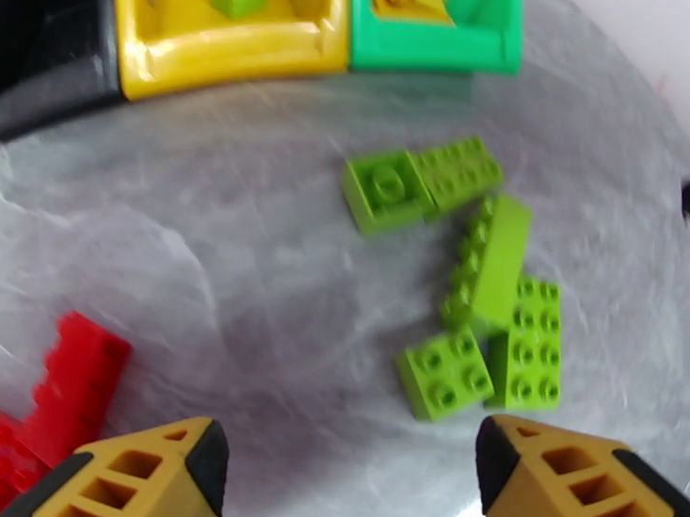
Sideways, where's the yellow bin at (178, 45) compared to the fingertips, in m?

left 0.089 m

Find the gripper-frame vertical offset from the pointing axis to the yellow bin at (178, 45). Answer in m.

up 0.096 m

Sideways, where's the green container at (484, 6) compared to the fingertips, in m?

right 0.091 m

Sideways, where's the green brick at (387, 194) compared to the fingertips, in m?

right 0.014 m

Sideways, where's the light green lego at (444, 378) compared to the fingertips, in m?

right 0.034 m

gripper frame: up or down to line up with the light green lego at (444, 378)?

down

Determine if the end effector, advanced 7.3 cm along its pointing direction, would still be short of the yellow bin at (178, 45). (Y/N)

Y

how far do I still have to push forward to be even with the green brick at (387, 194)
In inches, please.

4.5 in

